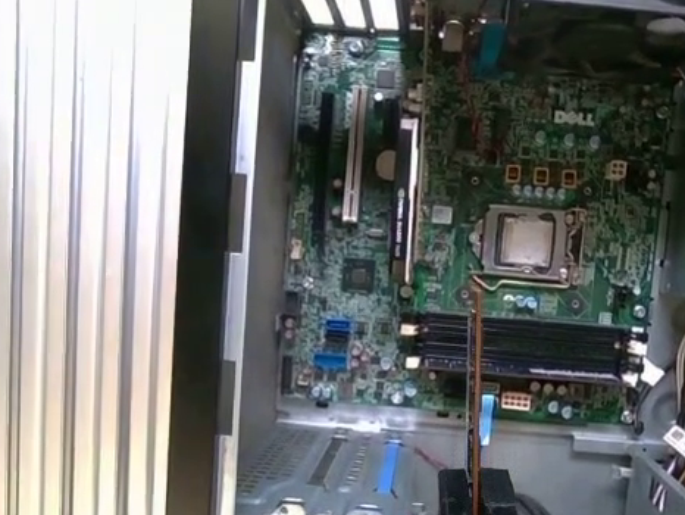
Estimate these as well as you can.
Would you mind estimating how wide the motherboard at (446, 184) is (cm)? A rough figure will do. 24
